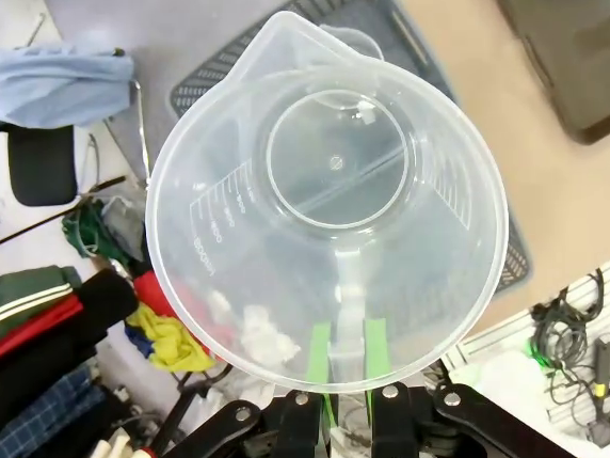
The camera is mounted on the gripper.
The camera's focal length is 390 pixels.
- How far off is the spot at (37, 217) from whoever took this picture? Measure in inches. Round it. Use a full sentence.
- The z-distance from the camera to the spot at (37, 217) is 76 inches.
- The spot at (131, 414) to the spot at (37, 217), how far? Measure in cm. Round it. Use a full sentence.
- A string stretched from the spot at (131, 414) to the spot at (37, 217) would measure 135 centimeters.
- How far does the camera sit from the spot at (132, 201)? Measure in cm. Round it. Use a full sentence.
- The distance from the camera to the spot at (132, 201) is 164 centimeters.
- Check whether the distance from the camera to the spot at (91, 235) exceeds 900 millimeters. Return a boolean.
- True
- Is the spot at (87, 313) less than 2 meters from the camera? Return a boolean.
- True
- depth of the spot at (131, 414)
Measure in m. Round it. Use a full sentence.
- The range from the camera to the spot at (131, 414) is 2.10 meters.
